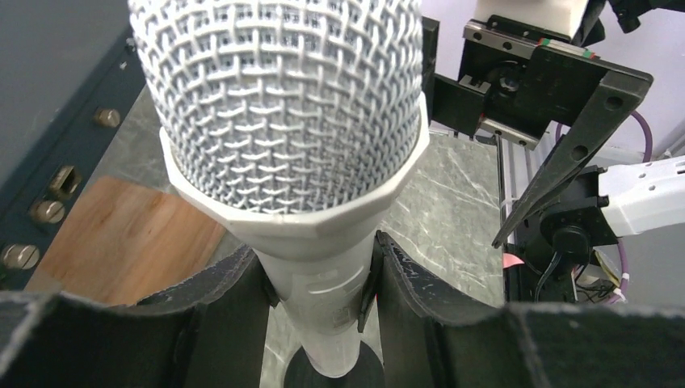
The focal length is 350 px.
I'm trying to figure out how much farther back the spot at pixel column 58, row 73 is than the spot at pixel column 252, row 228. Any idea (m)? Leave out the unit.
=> 0.122
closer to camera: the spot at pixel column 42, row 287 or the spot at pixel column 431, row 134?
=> spot at pixel column 42, row 287
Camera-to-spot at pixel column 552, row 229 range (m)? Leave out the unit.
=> 0.397
